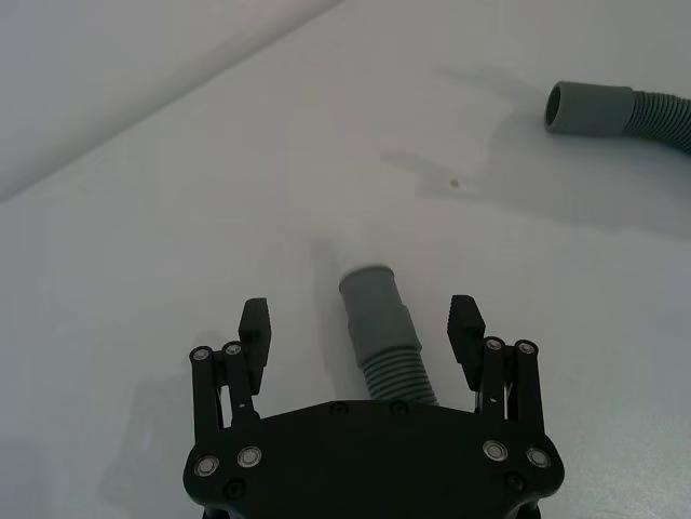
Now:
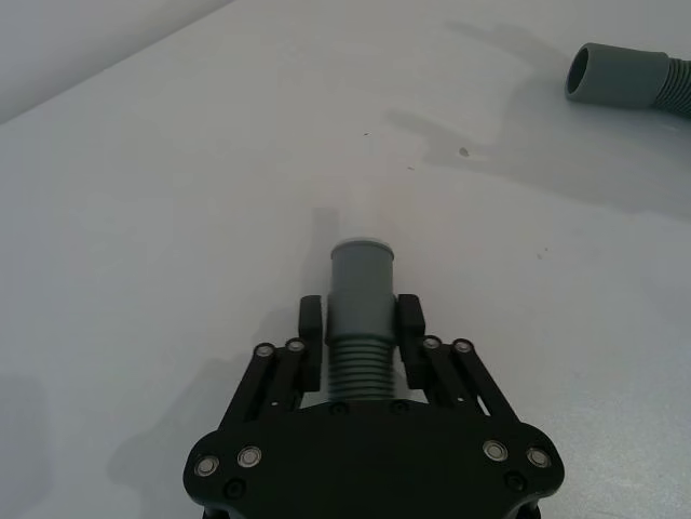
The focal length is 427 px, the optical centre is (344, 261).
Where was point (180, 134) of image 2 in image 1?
[195, 184]
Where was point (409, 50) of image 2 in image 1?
[399, 96]
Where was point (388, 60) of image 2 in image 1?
[380, 106]
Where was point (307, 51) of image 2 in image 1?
[306, 103]
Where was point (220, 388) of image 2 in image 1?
hidden
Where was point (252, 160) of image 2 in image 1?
[260, 203]
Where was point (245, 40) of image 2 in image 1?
[250, 97]
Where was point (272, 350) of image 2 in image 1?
moved
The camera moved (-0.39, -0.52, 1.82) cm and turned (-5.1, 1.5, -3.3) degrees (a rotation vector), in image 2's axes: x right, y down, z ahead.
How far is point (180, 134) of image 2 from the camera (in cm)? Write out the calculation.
Match in image 1: (195, 184)
Lens distortion: small
With the camera's turn undone = (195, 184) rotated by (5.1, -1.5, 3.3) degrees = (185, 134)
Shift in x = 185 - 180 = 5 px, too small to triangulate
Depth by eye ≈ 24.6 cm
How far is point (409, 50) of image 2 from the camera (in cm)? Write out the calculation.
Match in image 1: (399, 96)
Lens distortion: small
With the camera's turn undone = (399, 96) rotated by (5.1, -1.5, 3.3) degrees = (400, 55)
Shift in x = 400 - 409 = -9 px, too small to triangulate
Depth by eye ≈ 28.8 cm
